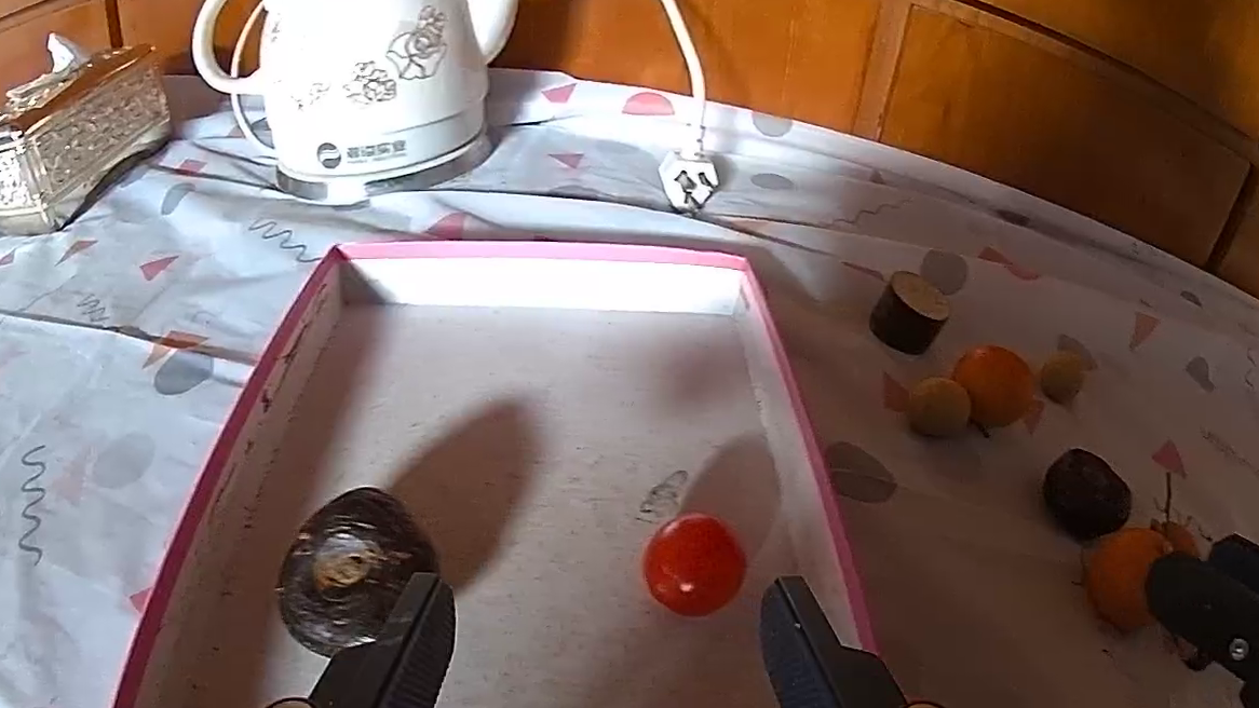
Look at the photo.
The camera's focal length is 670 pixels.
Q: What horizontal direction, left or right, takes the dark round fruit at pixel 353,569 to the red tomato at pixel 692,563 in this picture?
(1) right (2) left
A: (1) right
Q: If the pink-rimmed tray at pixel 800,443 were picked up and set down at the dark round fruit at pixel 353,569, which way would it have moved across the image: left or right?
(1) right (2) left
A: (2) left
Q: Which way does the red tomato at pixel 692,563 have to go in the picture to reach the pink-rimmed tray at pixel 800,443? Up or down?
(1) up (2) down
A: (1) up
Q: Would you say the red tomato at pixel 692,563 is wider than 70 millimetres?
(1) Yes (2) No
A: (2) No
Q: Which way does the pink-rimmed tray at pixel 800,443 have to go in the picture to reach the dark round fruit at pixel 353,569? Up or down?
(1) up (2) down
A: (2) down
